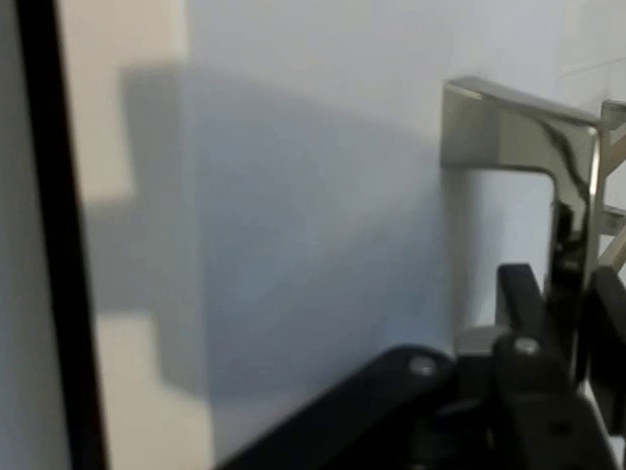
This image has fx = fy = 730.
- closer: the silver handle seen at <524, 135> or pixel <442, 415>: pixel <442, 415>
- pixel <545, 413> vs pixel <592, 18> farther: pixel <592, 18>
- measured depth of pixel <600, 438> (metres): 0.091
